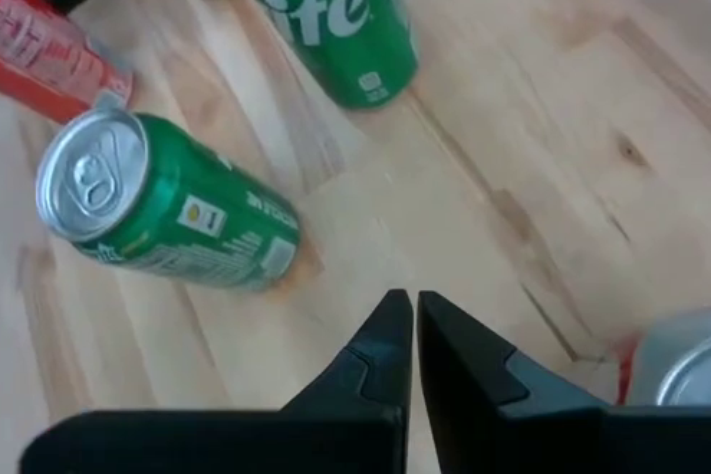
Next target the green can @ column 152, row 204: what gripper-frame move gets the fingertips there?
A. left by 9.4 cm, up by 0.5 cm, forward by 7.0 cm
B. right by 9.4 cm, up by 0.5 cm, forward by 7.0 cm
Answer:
A
